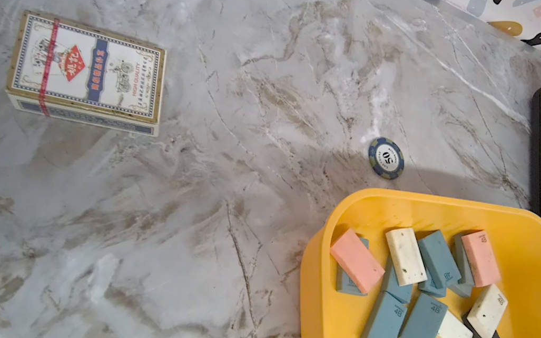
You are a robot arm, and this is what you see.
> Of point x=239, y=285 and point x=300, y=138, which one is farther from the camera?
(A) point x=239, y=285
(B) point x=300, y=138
B
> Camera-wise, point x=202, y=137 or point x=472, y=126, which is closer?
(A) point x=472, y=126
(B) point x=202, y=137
B
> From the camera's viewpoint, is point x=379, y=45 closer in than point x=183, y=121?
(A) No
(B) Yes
A
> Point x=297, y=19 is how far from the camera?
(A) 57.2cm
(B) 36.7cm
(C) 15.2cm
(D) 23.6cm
B
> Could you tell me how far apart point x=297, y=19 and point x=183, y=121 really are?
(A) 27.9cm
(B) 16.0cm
B
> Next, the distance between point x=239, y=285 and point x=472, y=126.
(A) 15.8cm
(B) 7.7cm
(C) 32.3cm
C
